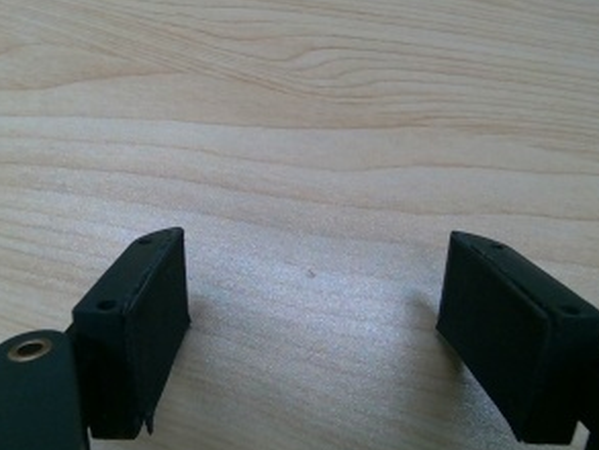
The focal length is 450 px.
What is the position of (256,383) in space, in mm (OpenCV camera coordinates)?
(-10, 36, 99)

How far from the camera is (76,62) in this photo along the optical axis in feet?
0.49

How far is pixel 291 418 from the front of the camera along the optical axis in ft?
0.31

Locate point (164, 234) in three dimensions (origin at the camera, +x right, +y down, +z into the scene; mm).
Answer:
(-26, 2, 86)

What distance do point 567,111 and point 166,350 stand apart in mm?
146

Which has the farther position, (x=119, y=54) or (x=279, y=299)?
(x=119, y=54)

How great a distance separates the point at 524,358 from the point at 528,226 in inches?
2.61

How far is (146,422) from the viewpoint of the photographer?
6.9 centimetres

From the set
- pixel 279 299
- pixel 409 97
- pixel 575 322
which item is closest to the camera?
pixel 575 322

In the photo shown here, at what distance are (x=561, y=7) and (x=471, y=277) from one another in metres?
0.15

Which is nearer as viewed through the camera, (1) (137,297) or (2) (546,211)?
(1) (137,297)

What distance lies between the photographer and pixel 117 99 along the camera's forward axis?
0.466ft

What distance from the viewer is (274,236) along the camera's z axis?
0.12m

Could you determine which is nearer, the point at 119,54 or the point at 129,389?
the point at 129,389

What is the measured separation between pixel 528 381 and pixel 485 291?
0.053 feet

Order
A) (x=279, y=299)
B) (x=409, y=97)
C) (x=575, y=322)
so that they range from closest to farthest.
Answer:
(x=575, y=322)
(x=279, y=299)
(x=409, y=97)

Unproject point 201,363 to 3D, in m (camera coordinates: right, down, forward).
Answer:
(-0.023, 0.032, 0.100)

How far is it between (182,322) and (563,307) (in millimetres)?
74

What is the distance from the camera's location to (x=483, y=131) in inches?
5.65

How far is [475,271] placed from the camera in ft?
0.27

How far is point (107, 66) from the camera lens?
150mm

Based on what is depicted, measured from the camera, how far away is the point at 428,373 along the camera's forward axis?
10.3 centimetres
